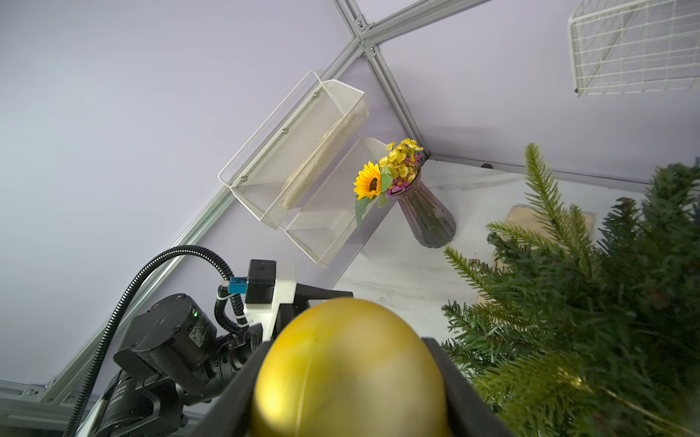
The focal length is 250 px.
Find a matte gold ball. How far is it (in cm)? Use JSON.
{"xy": [351, 378], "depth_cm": 6.5}
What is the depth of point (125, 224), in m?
0.478
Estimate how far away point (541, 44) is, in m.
0.405
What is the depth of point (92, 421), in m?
0.273
